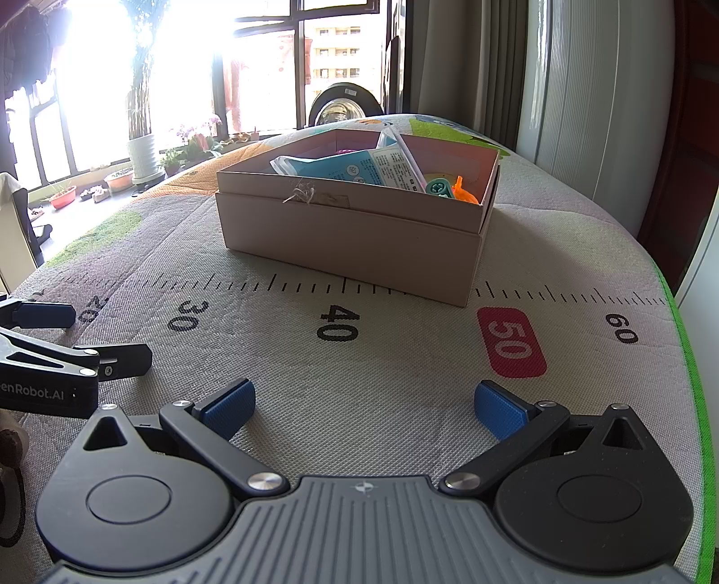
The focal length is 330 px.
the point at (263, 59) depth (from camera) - 202.0 cm
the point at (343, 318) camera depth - 19.9 cm
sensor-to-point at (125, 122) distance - 193.3 cm
